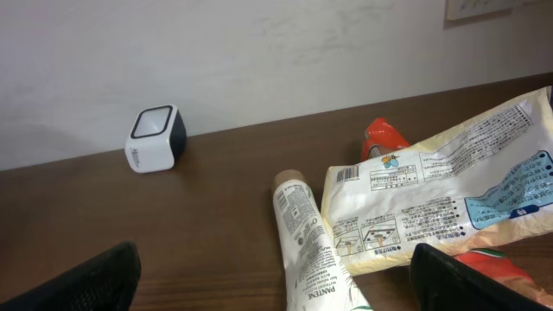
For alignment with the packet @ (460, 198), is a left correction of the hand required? no
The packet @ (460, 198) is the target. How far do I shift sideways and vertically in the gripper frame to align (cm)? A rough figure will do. right: 13cm, then down: 4cm
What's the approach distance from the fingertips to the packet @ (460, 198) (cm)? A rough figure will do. about 10cm
